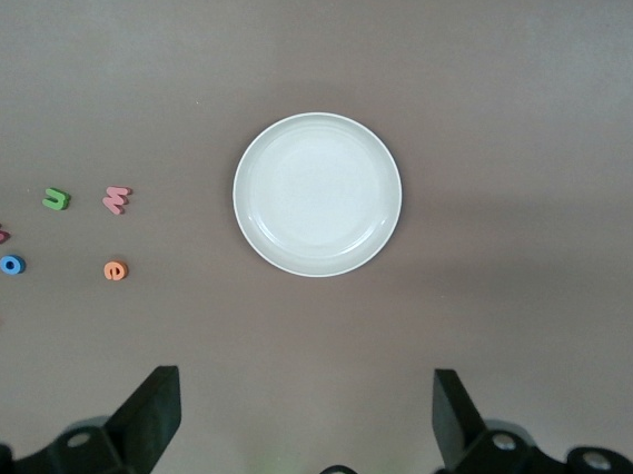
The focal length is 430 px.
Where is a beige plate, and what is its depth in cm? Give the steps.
Location: (317, 195)
Opposite edges: (233, 194), (402, 194)
Size in the image = 402 - 233 = 169 px
Real size ≈ 20.0 cm
Depth = focal length * real size / size in the image = 430 * 20.0 / 169 = 50.9 cm
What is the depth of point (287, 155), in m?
0.514
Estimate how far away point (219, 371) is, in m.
0.596
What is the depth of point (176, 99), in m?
0.500
